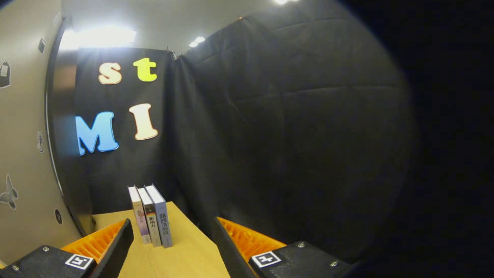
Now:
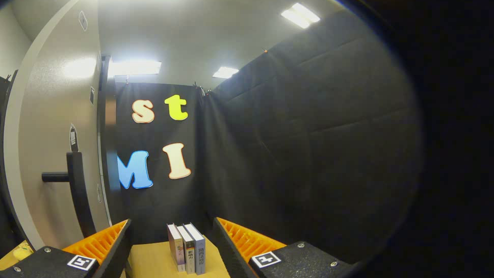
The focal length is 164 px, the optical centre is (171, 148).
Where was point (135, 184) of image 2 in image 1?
[100, 147]
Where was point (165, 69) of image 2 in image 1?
[137, 35]
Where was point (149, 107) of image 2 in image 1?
[117, 69]
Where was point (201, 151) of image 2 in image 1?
[169, 112]
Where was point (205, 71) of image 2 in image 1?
[179, 39]
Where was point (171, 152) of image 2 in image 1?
[137, 112]
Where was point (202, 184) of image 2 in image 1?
[170, 145]
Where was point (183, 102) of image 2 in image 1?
[152, 65]
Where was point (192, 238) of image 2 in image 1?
[151, 201]
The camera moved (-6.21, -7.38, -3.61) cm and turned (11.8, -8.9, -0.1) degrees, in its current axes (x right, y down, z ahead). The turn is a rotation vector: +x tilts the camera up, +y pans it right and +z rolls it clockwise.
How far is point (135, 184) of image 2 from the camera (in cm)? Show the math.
Match in image 1: (100, 147)
Lens distortion: too large to triangulate
Estimated depth ≈ 110.1 cm
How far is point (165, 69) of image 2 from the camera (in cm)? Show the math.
Match in image 1: (137, 35)
Lens distortion: too large to triangulate
Estimated depth ≈ 271.4 cm
